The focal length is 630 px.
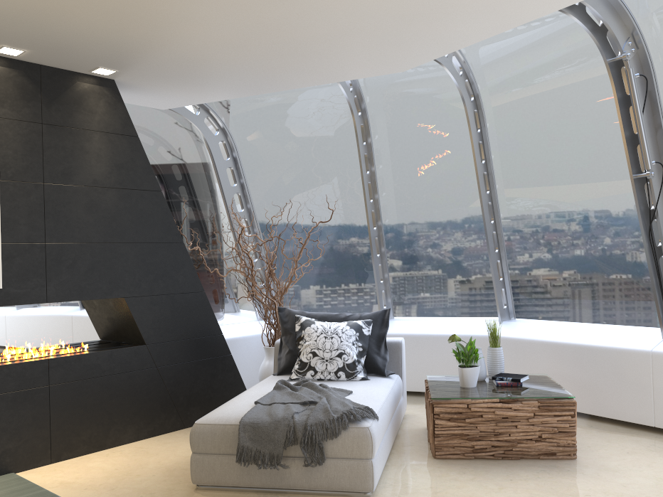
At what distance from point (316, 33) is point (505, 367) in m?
3.53

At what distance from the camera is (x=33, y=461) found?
443 cm

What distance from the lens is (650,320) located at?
5.30m

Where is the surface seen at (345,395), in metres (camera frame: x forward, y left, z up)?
(4.35, -0.10, -1.02)

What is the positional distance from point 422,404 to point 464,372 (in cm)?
148

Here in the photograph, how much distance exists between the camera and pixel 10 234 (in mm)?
4374

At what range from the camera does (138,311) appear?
510 centimetres

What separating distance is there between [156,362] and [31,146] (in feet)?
6.38

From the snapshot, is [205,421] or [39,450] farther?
[39,450]

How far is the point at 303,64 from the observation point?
481 centimetres

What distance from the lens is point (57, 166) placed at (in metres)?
4.65

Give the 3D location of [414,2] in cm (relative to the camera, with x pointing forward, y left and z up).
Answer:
(373, -49, 145)

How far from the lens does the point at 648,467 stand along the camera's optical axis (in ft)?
13.3

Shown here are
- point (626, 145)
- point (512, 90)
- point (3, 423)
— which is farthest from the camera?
point (512, 90)

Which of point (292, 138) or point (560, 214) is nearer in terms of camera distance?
point (560, 214)

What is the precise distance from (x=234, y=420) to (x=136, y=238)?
1.93 meters

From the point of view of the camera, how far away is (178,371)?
5.37 metres

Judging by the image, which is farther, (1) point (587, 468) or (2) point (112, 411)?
(2) point (112, 411)

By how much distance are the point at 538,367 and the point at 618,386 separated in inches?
29.2

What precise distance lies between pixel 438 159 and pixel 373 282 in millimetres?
1542

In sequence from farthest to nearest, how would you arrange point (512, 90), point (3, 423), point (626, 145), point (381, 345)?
point (512, 90)
point (381, 345)
point (626, 145)
point (3, 423)

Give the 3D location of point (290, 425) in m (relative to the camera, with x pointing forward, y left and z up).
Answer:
(3.73, 0.24, -1.05)

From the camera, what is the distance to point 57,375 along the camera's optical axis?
15.0 feet
